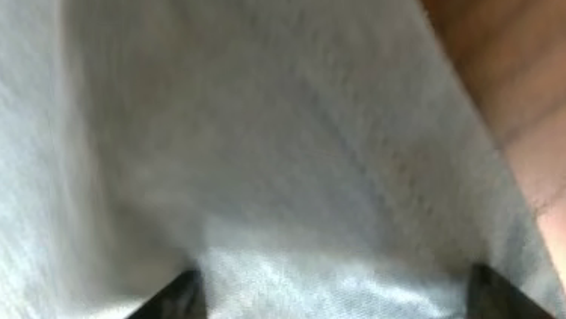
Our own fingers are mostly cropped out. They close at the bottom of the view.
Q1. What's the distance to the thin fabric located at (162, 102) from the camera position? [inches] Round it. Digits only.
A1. 3

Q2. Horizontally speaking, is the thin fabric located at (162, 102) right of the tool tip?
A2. no

